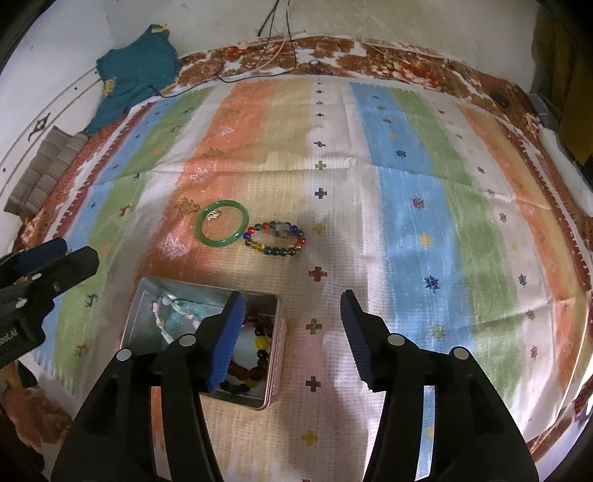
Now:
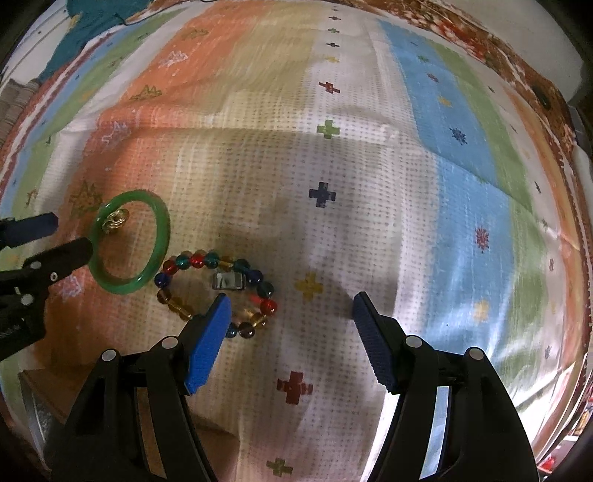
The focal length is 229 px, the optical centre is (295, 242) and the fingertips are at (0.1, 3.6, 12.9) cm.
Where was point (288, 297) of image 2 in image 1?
[310, 235]
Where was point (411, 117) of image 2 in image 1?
[367, 151]
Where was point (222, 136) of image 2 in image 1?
[269, 174]
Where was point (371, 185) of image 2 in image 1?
[343, 185]
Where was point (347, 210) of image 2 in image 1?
[333, 198]
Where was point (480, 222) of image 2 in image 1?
[415, 195]
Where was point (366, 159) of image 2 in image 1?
[340, 175]
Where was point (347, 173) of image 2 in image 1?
[331, 182]
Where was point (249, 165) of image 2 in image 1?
[285, 185]
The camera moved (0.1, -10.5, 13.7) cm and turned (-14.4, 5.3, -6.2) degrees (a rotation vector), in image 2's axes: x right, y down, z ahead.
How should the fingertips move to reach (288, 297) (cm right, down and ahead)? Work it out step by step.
Match in image 1: (310, 235)
Lens distortion: small
With the camera's turn undone = (310, 235) rotated by (14.4, -5.3, 6.2) degrees = (293, 176)
Disparity in y = 176 − 297 = -121 px
Pixels from centre = 176 − 242 = -66 px
Depth = (focal length × move down − pixels from centre × move ahead) / disparity = (229 × (-10.5) − (-66) × 13.7) / (-121) = (-2404.5 − (-904.2)) / (-121) = -1500.3 / (-121) = 12.4 cm
Right of the camera = (x − centre x) × depth / focal length = (288 − 295) × 12.4 / 229 = -0.4 cm
Down from the camera = (y − centre y) × depth / focal length = (297 − 242) × 12.4 / 229 = 3.0 cm
Offset = (right, down, depth) − fingertips = (-0.4, 3.0, 12.4) − (0.1, 3.6, 12.9) = (-0.5, -0.6, -0.5) cm
Would the fingertips close on that exact spot? yes
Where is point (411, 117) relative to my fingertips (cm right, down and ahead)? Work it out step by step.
Match in image 1: (367, 151)
Lens distortion: too large to triangulate
Depth by eye ≈ 16.7 cm
Right of the camera ≈ 10.6 cm
Down from the camera ≈ -11.4 cm
Offset = (right, down, depth) − fingertips = (10.6, -11.4, 16.7) − (0.1, 3.6, 12.9) = (10.5, -15.0, 3.8) cm
Would the fingertips close on that exact spot? no
